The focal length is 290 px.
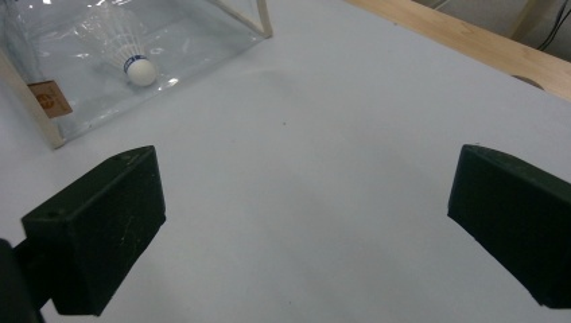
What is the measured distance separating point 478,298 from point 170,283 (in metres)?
0.20

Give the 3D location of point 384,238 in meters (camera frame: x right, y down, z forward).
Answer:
(0.069, 0.054, 0.204)

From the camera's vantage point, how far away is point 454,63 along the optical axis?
1.003ft

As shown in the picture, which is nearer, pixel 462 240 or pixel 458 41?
pixel 462 240

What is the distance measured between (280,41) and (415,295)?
0.28 metres

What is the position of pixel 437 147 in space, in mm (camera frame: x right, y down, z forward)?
(129, -12, 247)

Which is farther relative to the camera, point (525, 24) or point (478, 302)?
point (525, 24)

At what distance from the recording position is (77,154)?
0.25 meters

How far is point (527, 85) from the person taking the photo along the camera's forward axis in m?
0.28

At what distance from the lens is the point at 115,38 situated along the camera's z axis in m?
0.34

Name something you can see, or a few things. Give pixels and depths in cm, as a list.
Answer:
- small brown label [51,100]: 23.1 cm
- shuttlecock [125,50]: 31.8 cm

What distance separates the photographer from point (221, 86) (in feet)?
0.97

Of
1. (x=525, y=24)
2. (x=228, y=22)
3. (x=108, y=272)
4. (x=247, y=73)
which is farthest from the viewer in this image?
(x=525, y=24)

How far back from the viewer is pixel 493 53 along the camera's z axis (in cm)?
34.8

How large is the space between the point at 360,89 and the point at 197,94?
161 mm

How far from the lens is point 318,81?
296mm

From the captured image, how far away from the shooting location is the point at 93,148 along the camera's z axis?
255 millimetres

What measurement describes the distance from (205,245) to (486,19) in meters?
1.83
